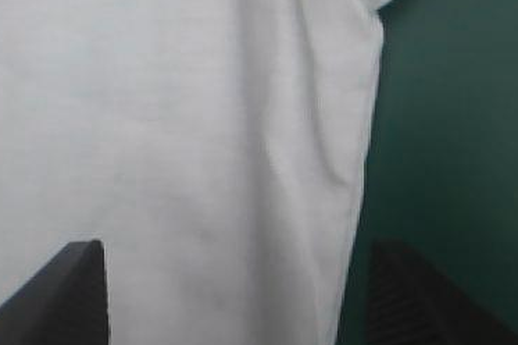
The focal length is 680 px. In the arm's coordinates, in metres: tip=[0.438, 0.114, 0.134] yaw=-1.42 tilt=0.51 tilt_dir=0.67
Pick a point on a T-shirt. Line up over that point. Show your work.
T-shirt: at (68, 24)
Going straight down, the gripper lands at: (282, 253)
Error right in the picture ≈ -0.062 m
Error up in the picture ≈ 0.060 m
Picture right, in the arm's axes = (cos(yaw), sin(yaw)) = (cos(-1.42), sin(-1.42)) = (0.150, -0.989)
Picture up, in the arm's axes = (-sin(yaw), cos(yaw)) = (0.989, 0.150)
Move = error right · picture right + error up · picture up = -0.062 · (0.150, -0.989) + 0.060 · (0.989, 0.150) = (0.050, 0.070) m
Goal = tip + move = (0.438, 0.114) + (0.050, 0.070) = (0.488, 0.184) m
Distance to move = √(0.050² + 0.070²) = 0.086 m
Lined up to begin with (within 0.02 m)? 0.086 ≥ 0.02, so no
